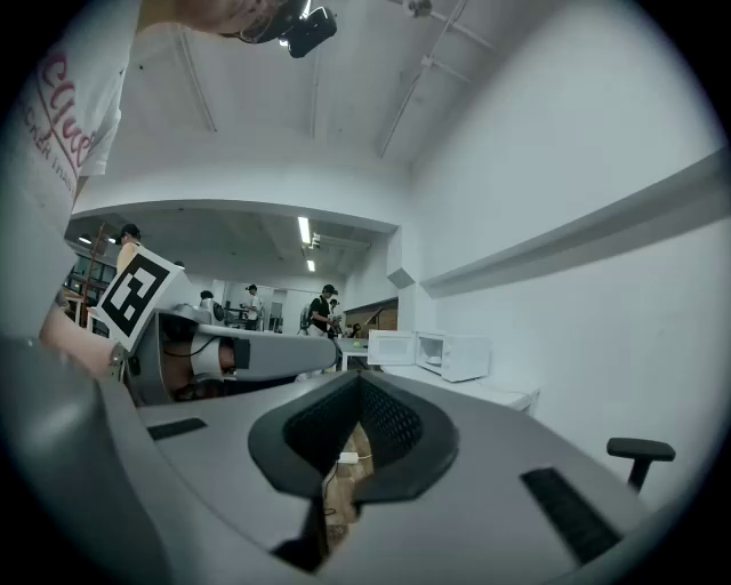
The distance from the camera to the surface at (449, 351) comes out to 0.85 m.
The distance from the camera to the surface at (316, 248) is 4.56 m.
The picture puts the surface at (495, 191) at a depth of 0.83 m.
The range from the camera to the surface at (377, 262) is 3.42 m.
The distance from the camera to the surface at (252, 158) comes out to 1.61 m.
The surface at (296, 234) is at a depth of 4.62 m.
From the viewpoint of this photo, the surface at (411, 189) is 2.03 m away.
